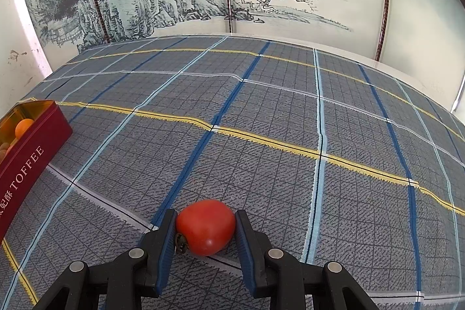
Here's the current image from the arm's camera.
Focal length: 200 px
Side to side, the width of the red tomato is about 30 mm.
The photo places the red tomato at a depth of 101 mm.
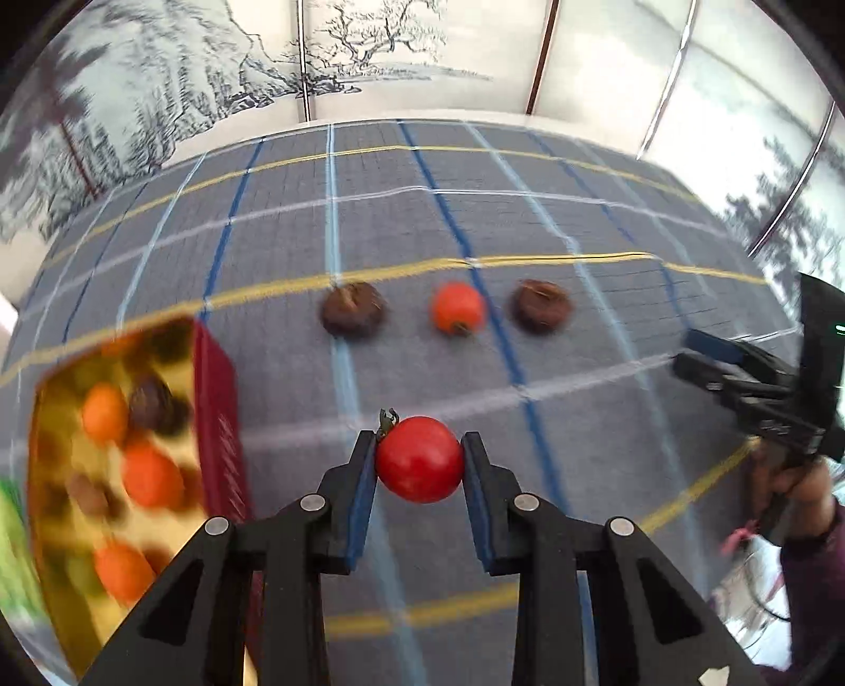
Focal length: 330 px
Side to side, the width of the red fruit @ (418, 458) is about 29 mm.
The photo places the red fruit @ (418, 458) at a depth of 97 mm.
